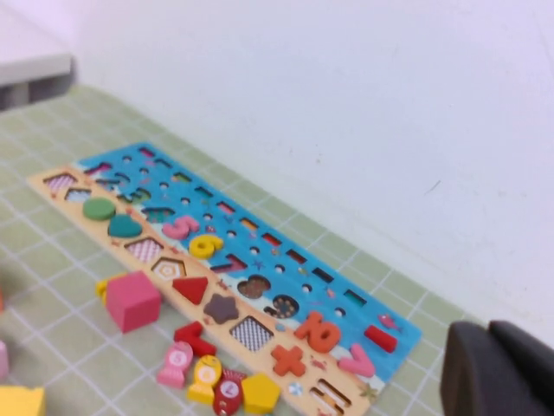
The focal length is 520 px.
depth of pixel x=540, y=394 (meters): 0.09
which nearer pixel x=346, y=349 vs pixel x=359, y=250: pixel x=346, y=349
camera range to pixel x=397, y=60 (meters): 0.52
pixel x=445, y=118 z distance from camera (meters): 0.51
pixel x=426, y=380 distance from viewpoint (meters): 0.49
